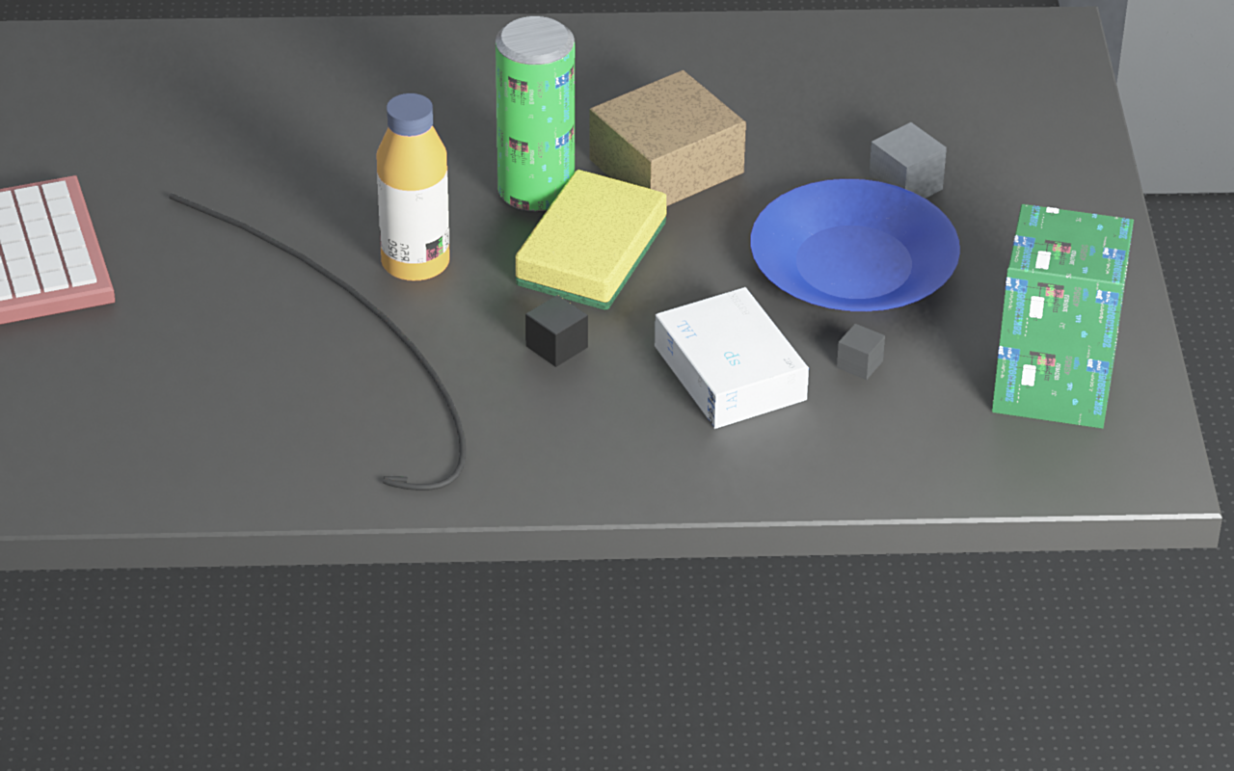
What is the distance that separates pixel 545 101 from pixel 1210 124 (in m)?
1.221

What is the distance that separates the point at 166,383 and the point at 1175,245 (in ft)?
4.603

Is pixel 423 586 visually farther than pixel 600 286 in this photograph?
Yes

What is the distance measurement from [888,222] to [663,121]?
171 mm

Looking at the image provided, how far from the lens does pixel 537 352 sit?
2286 mm

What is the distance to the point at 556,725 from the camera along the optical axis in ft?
9.492

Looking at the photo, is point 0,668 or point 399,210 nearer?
point 399,210

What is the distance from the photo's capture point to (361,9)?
366.2cm

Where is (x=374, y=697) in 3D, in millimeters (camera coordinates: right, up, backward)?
(-204, -263, -2915)

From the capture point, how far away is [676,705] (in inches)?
114.61

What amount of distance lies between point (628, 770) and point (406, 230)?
70.1 centimetres

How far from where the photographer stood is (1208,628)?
2.985m

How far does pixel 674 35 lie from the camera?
2560mm

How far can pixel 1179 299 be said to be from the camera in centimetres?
331.7

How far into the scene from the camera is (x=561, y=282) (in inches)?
91.42

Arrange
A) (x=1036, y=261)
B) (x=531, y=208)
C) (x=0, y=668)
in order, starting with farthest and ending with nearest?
(x=0, y=668), (x=531, y=208), (x=1036, y=261)

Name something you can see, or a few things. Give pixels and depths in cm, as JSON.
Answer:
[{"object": "block", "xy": [908, 161], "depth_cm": 238.8}, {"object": "sponge", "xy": [591, 239], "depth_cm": 233.8}]

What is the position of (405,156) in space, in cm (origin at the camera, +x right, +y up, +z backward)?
(-14.0, 15.1, -228.1)
